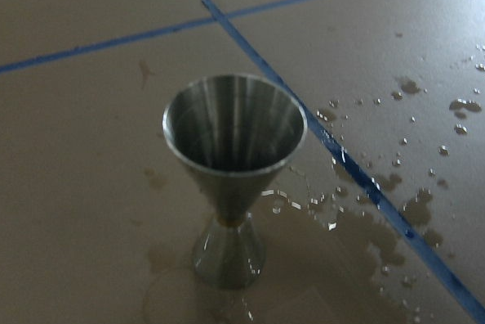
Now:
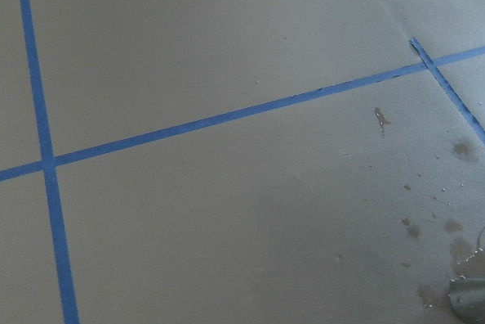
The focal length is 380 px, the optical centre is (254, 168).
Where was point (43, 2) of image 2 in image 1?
out of view
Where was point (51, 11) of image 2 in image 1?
out of view
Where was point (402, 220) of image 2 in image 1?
[145, 171]
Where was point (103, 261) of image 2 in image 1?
out of view
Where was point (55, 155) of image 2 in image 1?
out of view
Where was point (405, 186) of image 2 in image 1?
[158, 134]
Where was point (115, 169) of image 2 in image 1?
out of view
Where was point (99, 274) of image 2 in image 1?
out of view
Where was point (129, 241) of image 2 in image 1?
out of view
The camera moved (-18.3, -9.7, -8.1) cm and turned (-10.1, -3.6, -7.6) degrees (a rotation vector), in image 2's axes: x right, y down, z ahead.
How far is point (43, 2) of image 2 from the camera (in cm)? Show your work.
In image 1: out of view, so can't triangulate
Depth ≈ 41.8 cm
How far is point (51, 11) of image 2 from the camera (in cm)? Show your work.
In image 1: out of view, so can't triangulate
Depth ≈ 41.3 cm
